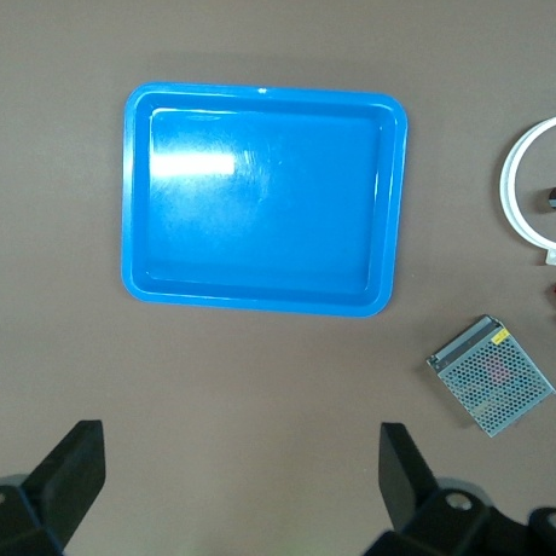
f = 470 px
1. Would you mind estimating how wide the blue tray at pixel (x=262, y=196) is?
13.0 in
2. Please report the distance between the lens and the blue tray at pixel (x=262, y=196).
23.0 in
